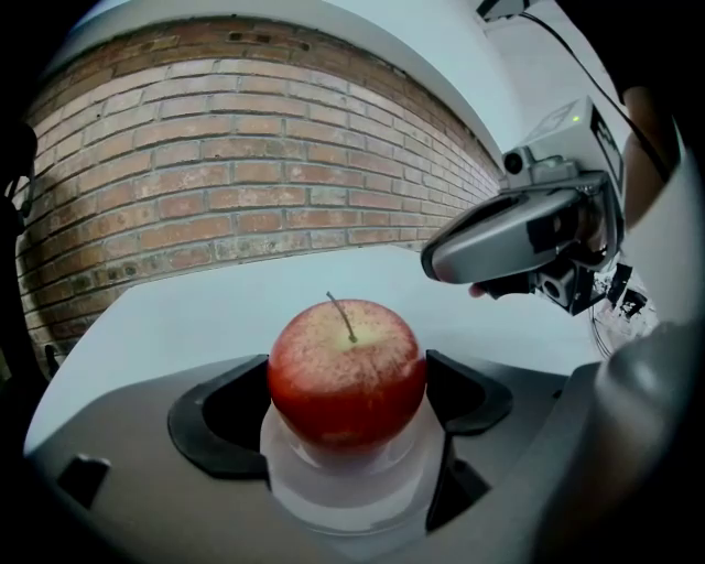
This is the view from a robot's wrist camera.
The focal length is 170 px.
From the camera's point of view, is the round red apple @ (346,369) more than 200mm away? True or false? false
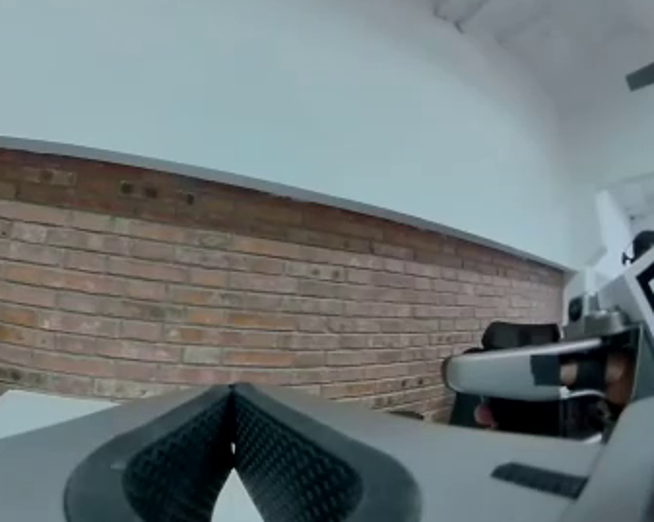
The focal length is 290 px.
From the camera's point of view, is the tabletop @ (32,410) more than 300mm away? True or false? true
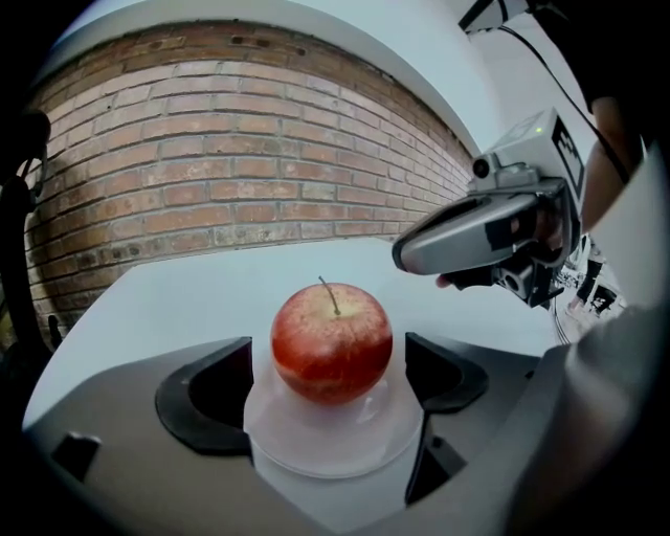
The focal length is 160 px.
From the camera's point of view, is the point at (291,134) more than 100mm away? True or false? true
